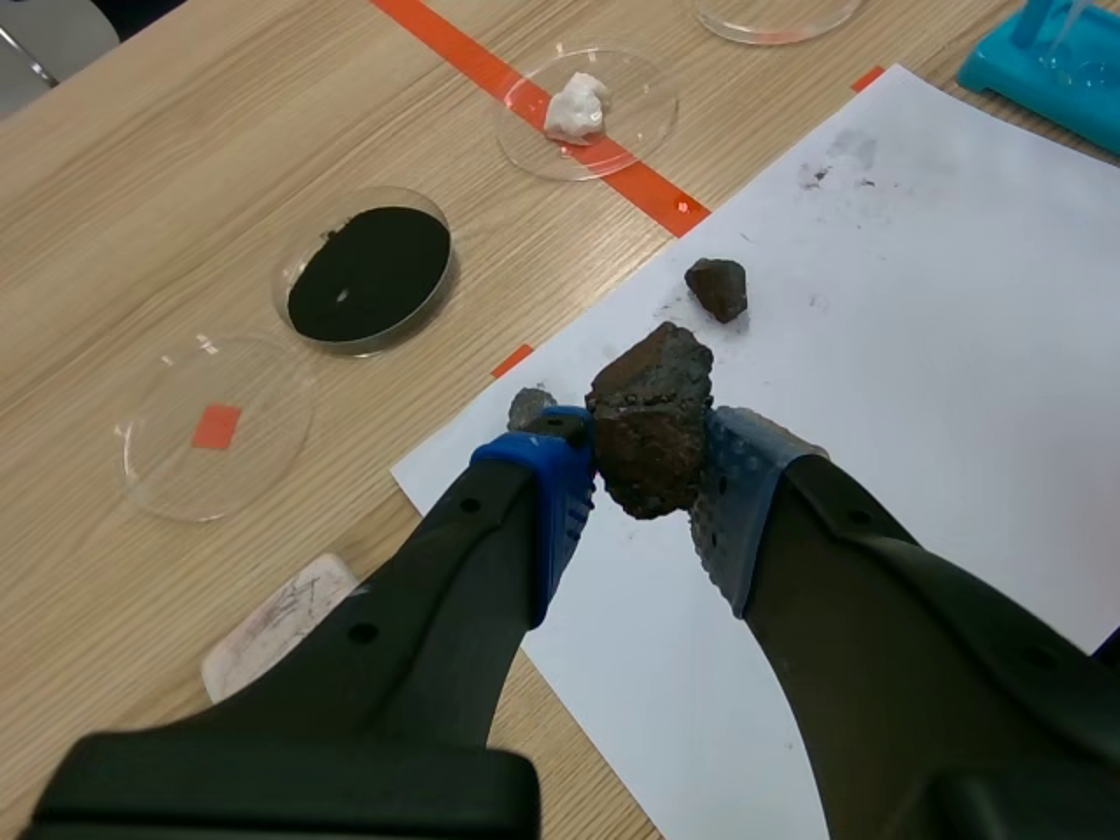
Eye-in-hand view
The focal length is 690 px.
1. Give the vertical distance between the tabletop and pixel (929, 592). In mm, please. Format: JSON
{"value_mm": 155}
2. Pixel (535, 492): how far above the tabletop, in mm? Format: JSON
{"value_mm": 135}
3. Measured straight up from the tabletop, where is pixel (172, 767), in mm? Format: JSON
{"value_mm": 191}
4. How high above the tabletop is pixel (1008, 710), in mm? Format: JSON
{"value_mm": 164}
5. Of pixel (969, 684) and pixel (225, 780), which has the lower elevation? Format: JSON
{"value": "pixel (969, 684)"}
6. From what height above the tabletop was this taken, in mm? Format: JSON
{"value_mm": 244}
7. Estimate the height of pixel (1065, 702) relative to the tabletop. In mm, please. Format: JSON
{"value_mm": 166}
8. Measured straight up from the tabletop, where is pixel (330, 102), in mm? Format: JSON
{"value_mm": 0}
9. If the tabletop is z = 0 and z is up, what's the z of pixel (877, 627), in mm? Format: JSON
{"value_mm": 146}
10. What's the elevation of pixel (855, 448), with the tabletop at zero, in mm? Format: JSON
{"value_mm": 0}
